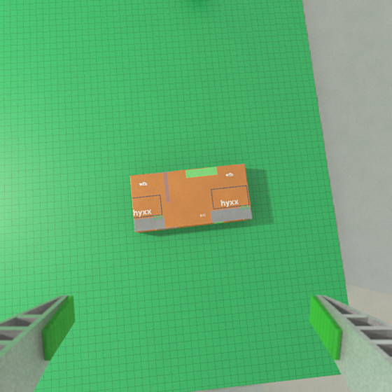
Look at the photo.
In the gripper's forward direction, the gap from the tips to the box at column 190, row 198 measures 253 millimeters.
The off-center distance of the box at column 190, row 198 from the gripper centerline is 4 millimeters to the left.
